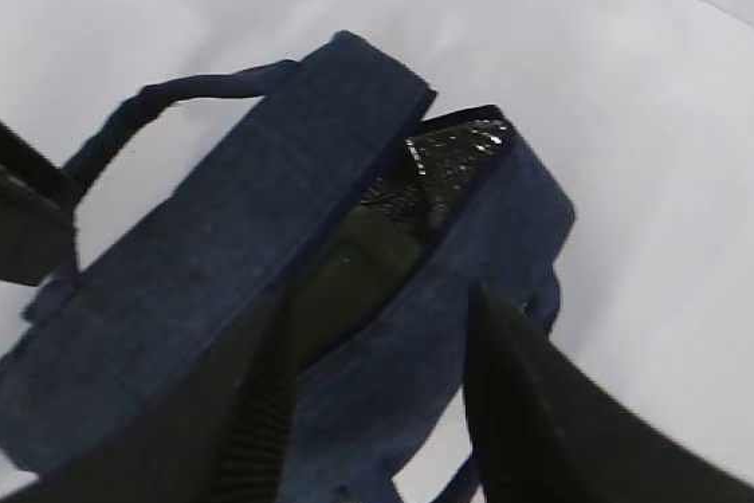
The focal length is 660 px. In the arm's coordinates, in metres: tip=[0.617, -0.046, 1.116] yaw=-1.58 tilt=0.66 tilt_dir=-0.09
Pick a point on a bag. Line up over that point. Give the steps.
Bag: pixel (223, 278)
Spot straight below the gripper: (349, 345)
Offset right in the picture: about -0.045 m
Offset up in the picture: about 0.023 m
Picture right, in the arm's axes = (cos(yaw), sin(yaw)) = (cos(-1.58), sin(-1.58)) = (-0.009, -1.000)
Picture up, in the arm's axes = (-sin(yaw), cos(yaw)) = (1.000, -0.009)
Move = offset right * picture right + offset up * picture up = -0.045 * (-0.009, -1.000) + 0.023 * (1.000, -0.009) = (0.023, 0.045) m
New position = tip + move = (0.617, -0.046) + (0.023, 0.045) = (0.640, -0.001) m
Length of the move = sqrt(0.023^2 + 0.045^2) = 0.051 m
Lined up already (within 0.02 m)? 0.051 >= 0.02, so no
